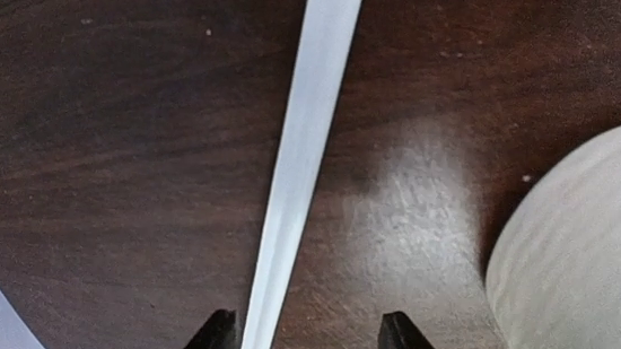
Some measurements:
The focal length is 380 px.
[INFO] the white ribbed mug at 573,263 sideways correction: Right 0.06 meters
